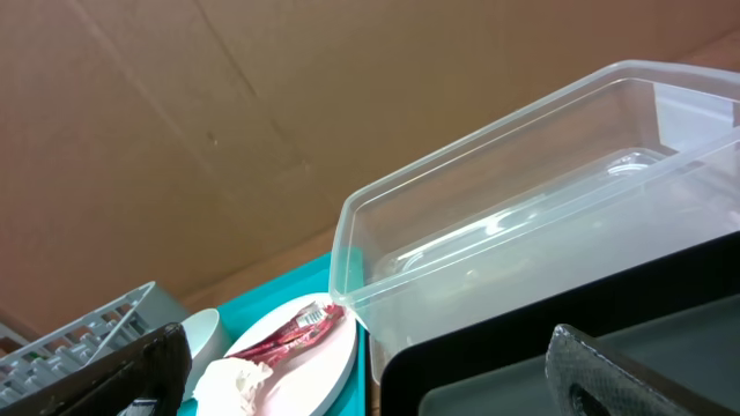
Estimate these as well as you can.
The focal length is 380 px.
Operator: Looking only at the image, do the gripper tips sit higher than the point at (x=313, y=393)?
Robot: Yes.
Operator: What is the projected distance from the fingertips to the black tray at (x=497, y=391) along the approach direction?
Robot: 109 millimetres.
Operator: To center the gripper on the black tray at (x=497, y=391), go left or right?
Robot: Right.
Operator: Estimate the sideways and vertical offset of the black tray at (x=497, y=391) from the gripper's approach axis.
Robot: Right 89 millimetres, down 151 millimetres.
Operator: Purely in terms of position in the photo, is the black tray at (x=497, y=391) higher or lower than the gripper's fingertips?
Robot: Lower.
